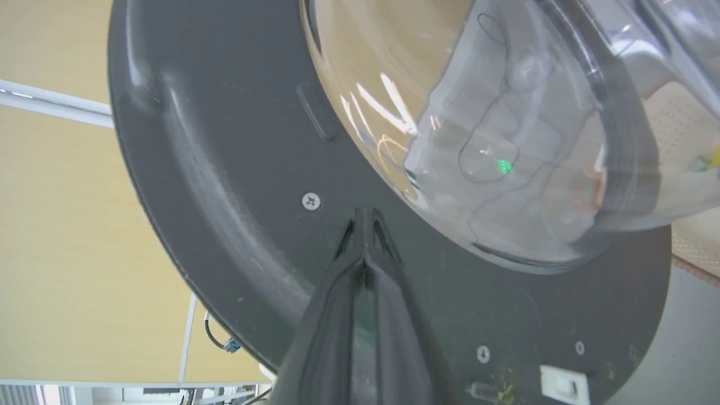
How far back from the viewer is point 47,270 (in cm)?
57.4
